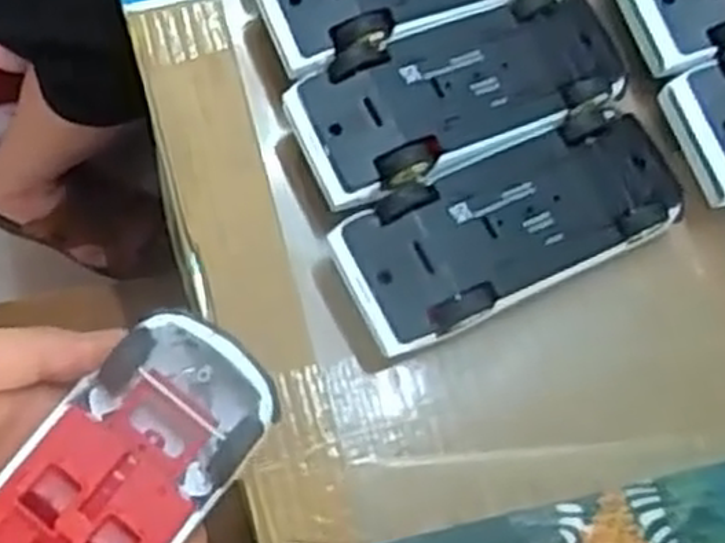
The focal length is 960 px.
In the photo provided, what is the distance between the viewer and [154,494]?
0.912ft

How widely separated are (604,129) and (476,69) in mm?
51

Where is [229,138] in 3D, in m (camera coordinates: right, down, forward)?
(-0.055, -0.055, 0.391)

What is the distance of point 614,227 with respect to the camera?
365 mm

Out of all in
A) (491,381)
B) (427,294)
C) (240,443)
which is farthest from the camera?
(491,381)

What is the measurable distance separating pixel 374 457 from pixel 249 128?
14.0 centimetres

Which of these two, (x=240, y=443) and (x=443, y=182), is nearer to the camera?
(x=240, y=443)

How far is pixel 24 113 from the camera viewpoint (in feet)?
3.231

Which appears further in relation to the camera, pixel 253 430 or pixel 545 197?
pixel 545 197

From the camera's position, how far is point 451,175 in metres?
0.357

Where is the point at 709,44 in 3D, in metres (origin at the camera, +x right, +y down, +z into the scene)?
(0.125, -0.084, 0.381)

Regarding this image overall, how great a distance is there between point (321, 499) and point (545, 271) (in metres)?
0.116

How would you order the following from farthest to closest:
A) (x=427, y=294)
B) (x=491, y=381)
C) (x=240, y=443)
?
(x=491, y=381), (x=427, y=294), (x=240, y=443)

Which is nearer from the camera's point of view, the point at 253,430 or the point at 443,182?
the point at 253,430

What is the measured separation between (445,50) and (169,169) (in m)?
0.117

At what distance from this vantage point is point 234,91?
39.6cm

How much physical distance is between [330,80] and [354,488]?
6.02 inches

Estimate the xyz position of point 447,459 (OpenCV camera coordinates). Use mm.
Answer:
(30, 70, 372)

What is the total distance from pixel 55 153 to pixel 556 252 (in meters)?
0.754

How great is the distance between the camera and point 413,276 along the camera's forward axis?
0.347 m

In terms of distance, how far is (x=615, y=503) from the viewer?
0.374 metres

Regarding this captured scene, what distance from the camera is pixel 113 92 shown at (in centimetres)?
73.5

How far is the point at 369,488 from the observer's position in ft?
1.201
